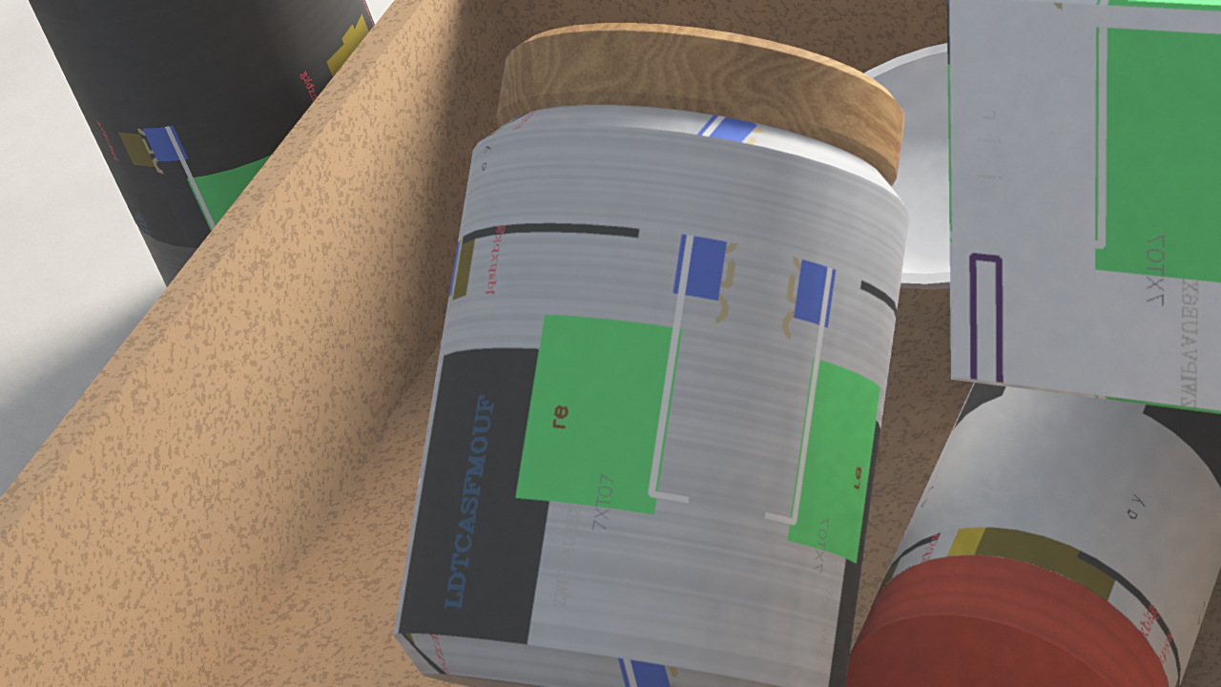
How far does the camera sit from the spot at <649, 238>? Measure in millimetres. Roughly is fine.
463
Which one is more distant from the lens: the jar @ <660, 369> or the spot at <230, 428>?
spot at <230, 428>
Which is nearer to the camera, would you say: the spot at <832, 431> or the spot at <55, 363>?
spot at <832, 431>
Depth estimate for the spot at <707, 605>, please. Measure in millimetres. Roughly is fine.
455
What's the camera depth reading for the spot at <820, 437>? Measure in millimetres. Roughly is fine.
469
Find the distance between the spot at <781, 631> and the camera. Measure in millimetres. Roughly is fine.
462
